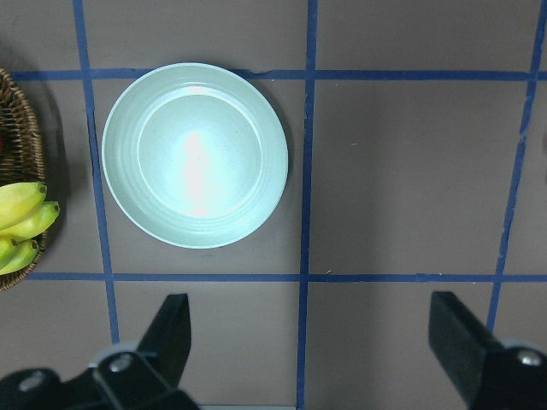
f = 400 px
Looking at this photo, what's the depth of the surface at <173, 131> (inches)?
17.1 in
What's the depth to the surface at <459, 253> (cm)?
48.3 cm
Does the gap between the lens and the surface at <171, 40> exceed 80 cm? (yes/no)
no
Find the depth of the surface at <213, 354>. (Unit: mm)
522 mm
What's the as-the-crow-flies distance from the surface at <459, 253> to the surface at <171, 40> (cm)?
40.7 cm
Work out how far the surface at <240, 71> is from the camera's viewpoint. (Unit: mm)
424 mm
